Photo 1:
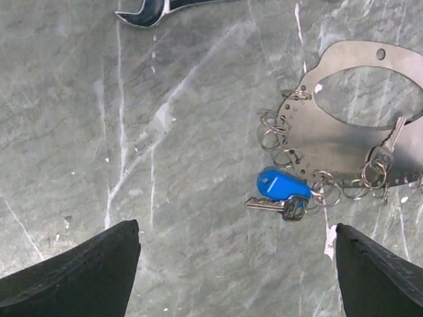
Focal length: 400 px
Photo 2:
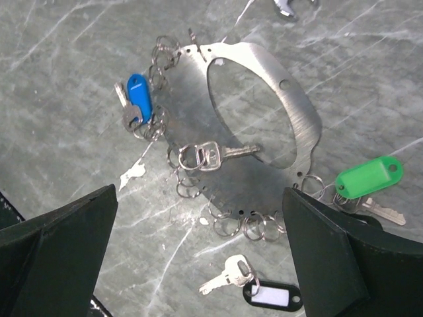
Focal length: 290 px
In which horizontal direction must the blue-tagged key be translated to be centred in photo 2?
Right
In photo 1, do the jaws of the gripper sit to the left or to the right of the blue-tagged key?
Left
